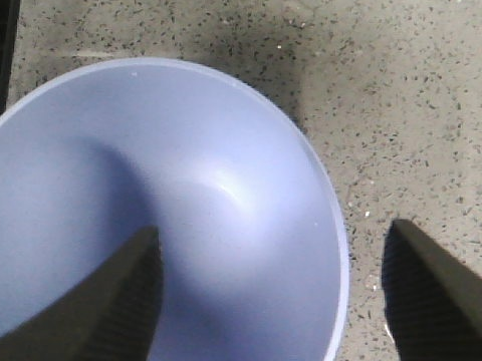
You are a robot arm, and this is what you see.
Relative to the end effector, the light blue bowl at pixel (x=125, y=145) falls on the left.
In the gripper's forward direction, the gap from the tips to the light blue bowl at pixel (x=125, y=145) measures eleven centimetres.
